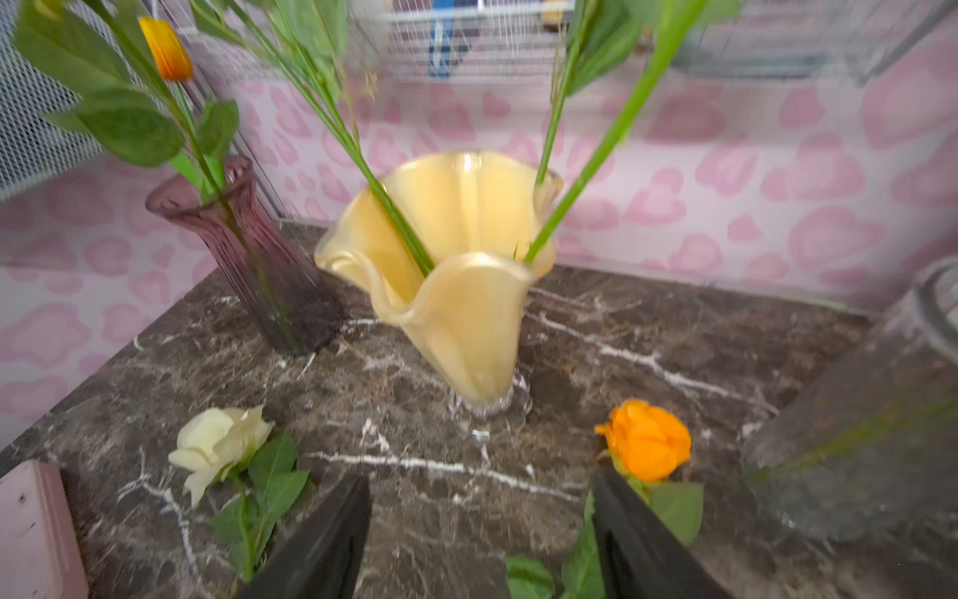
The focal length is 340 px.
Input: To approach the yellow vase from the side away from the cream rose @ [217, 442], do I come in from the right or left, in the camera view?
Output: Right.
Input: Rotate the picture so its left edge becomes the top. Is the yellow vase now below or above the cream rose @ [217, 442]?
Output: Below.
Input: Cropping away the lower part of the picture bit by bit, which of the cream rose @ [217, 442] or the yellow vase is the last to remain?
Output: The yellow vase.
